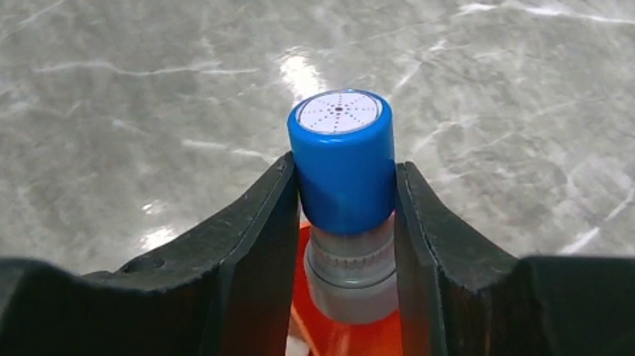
Question: distance gripper fingertips→the blue-capped marker @ (x=338, y=129)? Tell me briefly.
Answer: I'd put it at 0.023 m.

